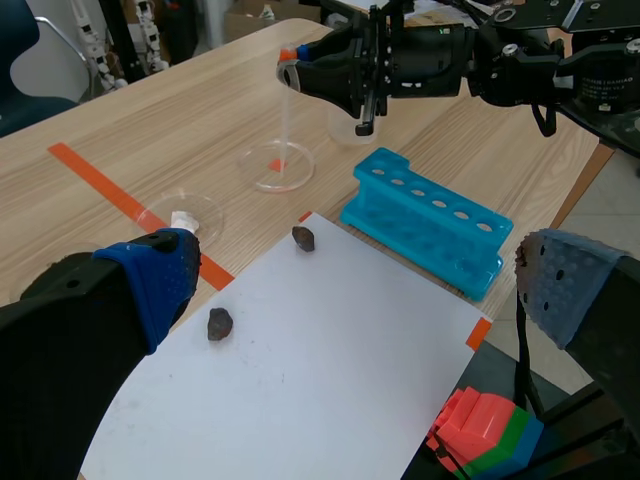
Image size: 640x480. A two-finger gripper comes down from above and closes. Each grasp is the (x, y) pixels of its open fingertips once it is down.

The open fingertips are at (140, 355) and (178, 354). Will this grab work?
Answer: No

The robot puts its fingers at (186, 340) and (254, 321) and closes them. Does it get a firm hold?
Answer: Yes

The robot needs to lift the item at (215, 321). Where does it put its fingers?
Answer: [[197, 329], [245, 326]]

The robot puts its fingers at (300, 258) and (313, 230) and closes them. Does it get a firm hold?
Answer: Yes

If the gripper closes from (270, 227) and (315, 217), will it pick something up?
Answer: No

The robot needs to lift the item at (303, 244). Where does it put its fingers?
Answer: [[283, 245], [322, 239]]

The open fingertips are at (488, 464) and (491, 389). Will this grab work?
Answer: Yes

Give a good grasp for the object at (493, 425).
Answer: [[479, 463], [497, 387]]

